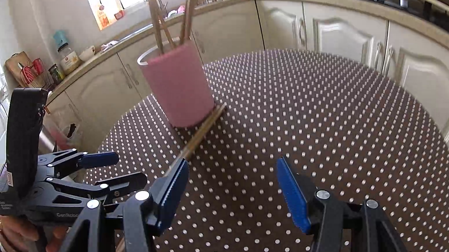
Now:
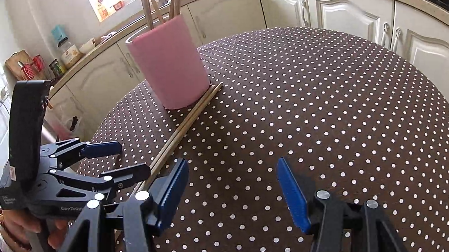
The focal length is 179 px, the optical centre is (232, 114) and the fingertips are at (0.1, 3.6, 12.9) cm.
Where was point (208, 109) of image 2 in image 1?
[214, 128]
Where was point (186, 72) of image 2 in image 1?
[194, 95]
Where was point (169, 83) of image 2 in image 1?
[179, 104]
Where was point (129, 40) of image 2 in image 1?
[141, 60]
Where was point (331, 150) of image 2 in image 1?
[323, 166]
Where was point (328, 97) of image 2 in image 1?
[321, 120]
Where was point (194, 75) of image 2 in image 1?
[201, 98]
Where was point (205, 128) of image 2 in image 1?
[212, 146]
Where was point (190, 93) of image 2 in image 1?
[197, 113]
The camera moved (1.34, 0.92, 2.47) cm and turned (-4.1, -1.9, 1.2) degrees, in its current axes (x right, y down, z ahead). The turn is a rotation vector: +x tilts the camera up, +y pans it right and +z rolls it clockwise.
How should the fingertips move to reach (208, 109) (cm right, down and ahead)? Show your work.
Match in image 1: (214, 128)
Lens distortion: small
With the camera's turn undone = (214, 128) rotated by (4.1, 1.9, -1.2) degrees = (220, 115)
Shift in x = 220 - 208 = 12 px
Pixels from centre = 220 - 232 = -12 px
Depth = (focal length * move right - pixels from centre * move ahead) / shift = (179 * 1.34 - (-12) * 2.47) / 12 = (239.86 - (-29.64)) / 12 = 269.5 / 12 = 22.5 cm
Right of the camera = (x - centre x) * depth / focal length = (208 - 232) * 22.5 / 179 = -3.0 cm
Down from the camera = (y - centre y) * depth / focal length = (109 - 114) * 22.5 / 179 = -0.6 cm
Offset = (right, down, depth) - fingertips = (-3.0, -0.6, 22.5) - (0.1, 3.6, 12.9) = (-3.1, -4.2, 9.6) cm
Between the fingers? no
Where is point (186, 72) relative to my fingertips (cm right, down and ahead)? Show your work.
Match in image 1: (194, 95)
Lens distortion: too large to triangulate
Estimated depth ~ 20.9 cm
Right of the camera ~ -5.7 cm
Down from the camera ~ -5.1 cm
Offset = (right, down, depth) - fingertips = (-5.7, -5.1, 20.9) - (0.1, 3.6, 12.9) = (-5.8, -8.7, 8.0) cm
Between the fingers? no
